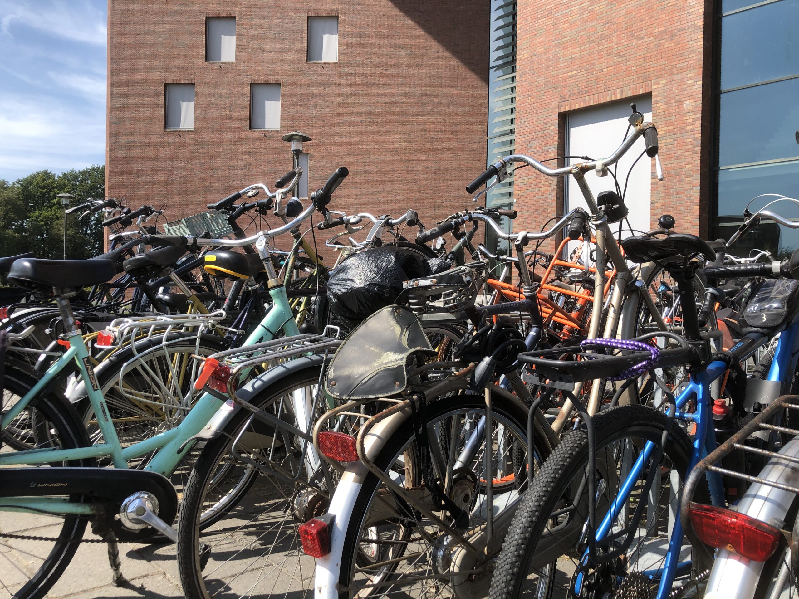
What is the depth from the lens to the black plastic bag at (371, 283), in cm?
233.8
